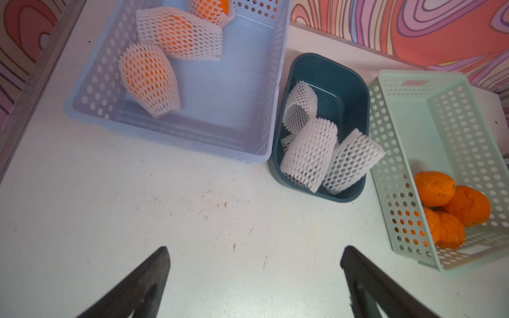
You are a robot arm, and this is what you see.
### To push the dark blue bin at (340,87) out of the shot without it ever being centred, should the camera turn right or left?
Left

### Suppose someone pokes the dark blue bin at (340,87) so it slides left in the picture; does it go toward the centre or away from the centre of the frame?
Toward the centre

